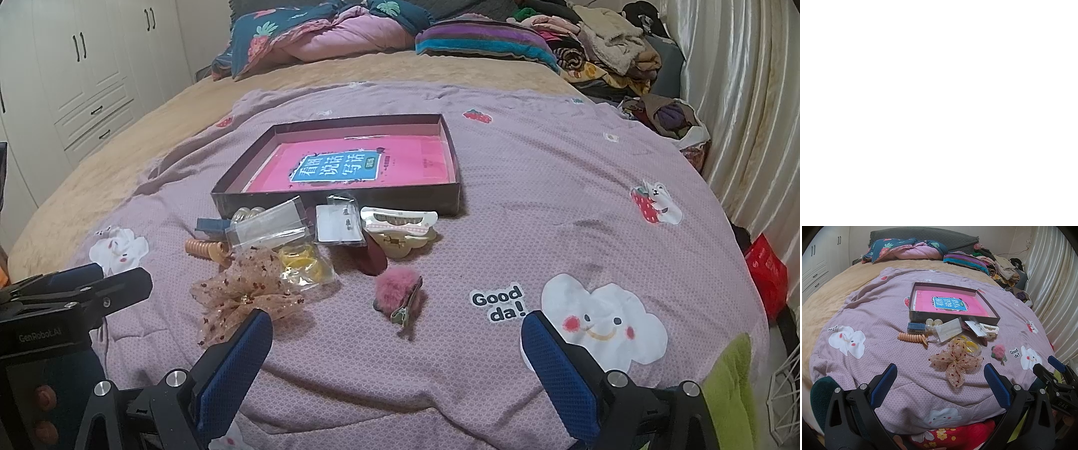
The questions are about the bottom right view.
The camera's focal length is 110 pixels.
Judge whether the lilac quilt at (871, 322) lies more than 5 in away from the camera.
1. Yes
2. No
1. Yes
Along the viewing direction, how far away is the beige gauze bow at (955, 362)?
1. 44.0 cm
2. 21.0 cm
2. 21.0 cm
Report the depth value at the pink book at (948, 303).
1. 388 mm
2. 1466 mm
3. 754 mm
1. 388 mm
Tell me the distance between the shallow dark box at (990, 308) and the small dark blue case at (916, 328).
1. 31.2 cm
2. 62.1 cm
1. 31.2 cm
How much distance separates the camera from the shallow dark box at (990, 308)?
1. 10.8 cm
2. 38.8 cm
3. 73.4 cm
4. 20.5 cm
2. 38.8 cm
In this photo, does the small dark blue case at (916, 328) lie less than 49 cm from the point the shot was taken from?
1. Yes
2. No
1. Yes
